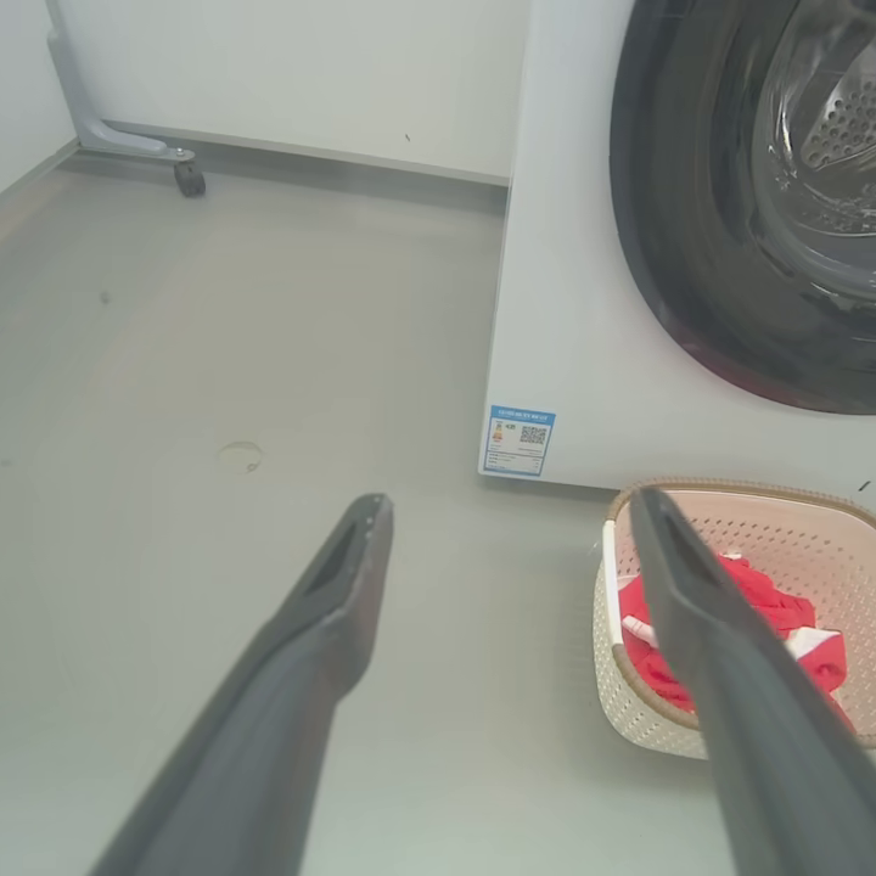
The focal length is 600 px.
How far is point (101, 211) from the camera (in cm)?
100.0
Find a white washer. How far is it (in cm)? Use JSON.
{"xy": [612, 411], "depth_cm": 61.2}
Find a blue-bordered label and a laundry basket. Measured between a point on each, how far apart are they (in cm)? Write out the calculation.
Blue-bordered label: at (520, 430), depth ~ 64.2 cm
Laundry basket: at (829, 551), depth ~ 61.7 cm
Gap in the image plane ~ 34.6 cm
Depth gap = 64.2 - 61.7 = 2.5 cm
Straight-line distance = sqrt(gap in the image plane**2 + depth gap**2) = sqrt(34.6**2 + 2.5**2) = 34.7 cm
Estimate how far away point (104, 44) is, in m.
0.94
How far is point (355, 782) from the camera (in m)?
0.50
